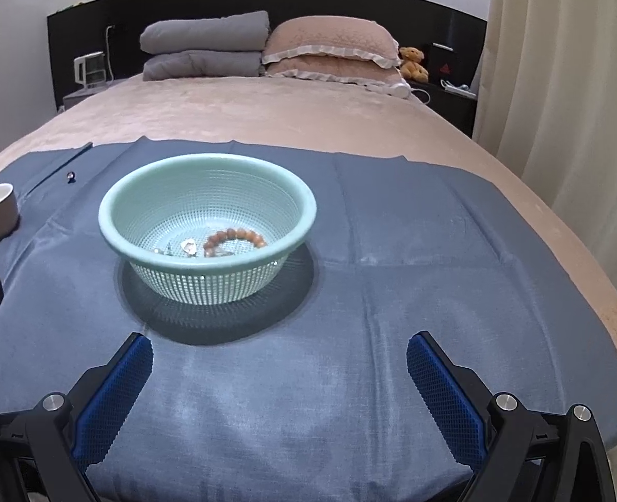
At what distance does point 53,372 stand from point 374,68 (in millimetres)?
1579

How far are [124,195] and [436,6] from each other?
6.674ft

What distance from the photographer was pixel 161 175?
0.33 metres

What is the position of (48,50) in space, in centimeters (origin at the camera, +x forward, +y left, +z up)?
(134.8, 182.3, 145.5)

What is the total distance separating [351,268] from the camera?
34.4cm

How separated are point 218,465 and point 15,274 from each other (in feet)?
1.02

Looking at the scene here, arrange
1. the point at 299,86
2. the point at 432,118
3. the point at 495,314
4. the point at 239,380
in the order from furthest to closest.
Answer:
the point at 299,86 → the point at 432,118 → the point at 495,314 → the point at 239,380

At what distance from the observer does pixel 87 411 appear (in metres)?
0.06

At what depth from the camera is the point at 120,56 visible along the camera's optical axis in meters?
1.48

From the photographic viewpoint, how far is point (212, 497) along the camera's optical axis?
0.546ft

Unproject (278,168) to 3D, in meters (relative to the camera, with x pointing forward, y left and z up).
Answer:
(0.348, 0.032, 0.092)

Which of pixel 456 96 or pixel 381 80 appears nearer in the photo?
pixel 381 80

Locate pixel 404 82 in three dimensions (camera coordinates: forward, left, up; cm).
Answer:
(126.9, -45.6, 76.1)

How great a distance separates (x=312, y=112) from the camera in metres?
0.82

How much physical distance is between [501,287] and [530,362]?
0.11m

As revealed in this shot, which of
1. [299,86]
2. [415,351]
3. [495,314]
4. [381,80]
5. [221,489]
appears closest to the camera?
[415,351]

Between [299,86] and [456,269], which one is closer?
[456,269]

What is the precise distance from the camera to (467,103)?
1.49 metres

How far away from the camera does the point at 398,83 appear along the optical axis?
1.22 meters

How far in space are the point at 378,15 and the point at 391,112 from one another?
1023 mm

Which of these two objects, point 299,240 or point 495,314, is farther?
point 495,314

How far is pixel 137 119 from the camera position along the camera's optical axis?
0.71 meters

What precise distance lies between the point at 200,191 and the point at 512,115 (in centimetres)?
151.3
